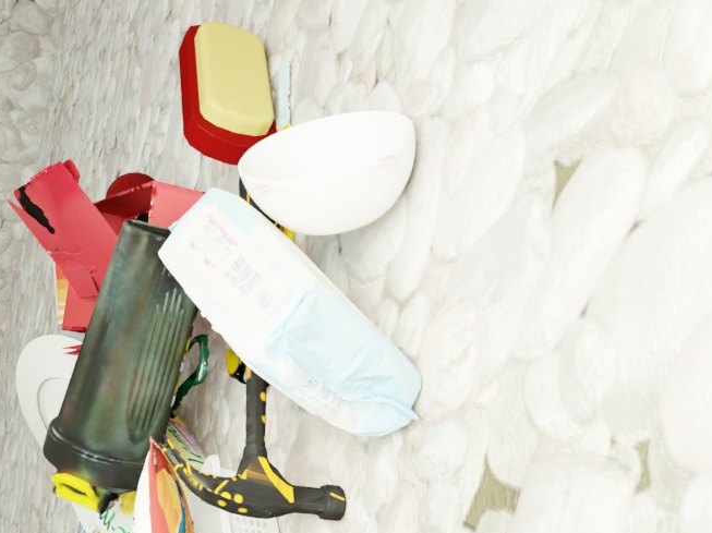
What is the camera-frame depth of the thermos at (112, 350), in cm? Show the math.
Edges: (168, 229), (70, 498)
True size across the line of sight: about 22.0 cm
Apparent size = sqrt((168 - 70)^2 + (498 - 229)^2) = 286 px
Focal length: about 1000 px
Distance from the camera = focal length * true size / apparent size = 1000 * 22.0 / 286 = 76.9 cm
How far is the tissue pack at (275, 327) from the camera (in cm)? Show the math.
Edges: (184, 213), (397, 431)
True size across the line of sight: about 18.6 cm
Apparent size = sqrt((397 - 184)^2 + (431 - 213)^2) = 305 px
Distance from the camera = focal length * true size / apparent size = 1000 * 18.6 / 305 = 61.0 cm
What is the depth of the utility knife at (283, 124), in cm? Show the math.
Edges: (283, 58), (286, 234)
True size across the line of sight: about 15.1 cm
Apparent size = sqrt((286 - 283)^2 + (234 - 58)^2) = 176 px
Distance from the camera = focal length * true size / apparent size = 1000 * 15.1 / 176 = 85.8 cm
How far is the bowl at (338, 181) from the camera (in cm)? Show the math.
Edges: (244, 190), (416, 148)
True size across the line of sight: about 11.5 cm
Apparent size = sqrt((416 - 244)^2 + (190 - 148)^2) = 177 px
Distance from the camera = focal length * true size / apparent size = 1000 * 11.5 / 177 = 65.0 cm
